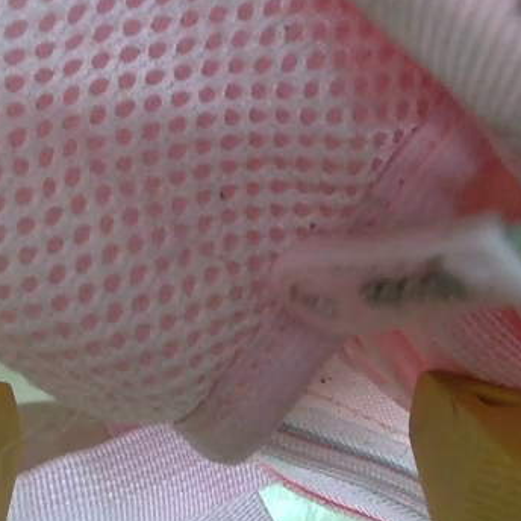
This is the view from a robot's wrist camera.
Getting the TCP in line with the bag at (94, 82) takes 1.5 centimetres to the left and 5.0 centimetres up.
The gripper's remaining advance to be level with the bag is 0.6 centimetres.
